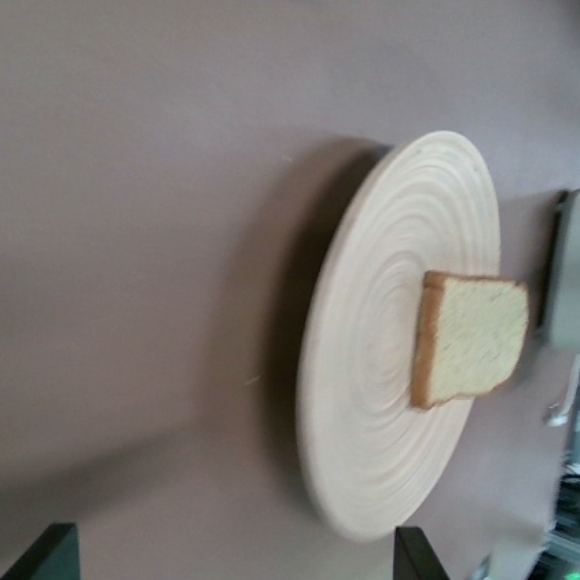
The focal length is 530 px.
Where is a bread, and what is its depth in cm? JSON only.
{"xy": [474, 316], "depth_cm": 43.7}
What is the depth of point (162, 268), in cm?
23.7
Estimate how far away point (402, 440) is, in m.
0.419
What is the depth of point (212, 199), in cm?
25.2
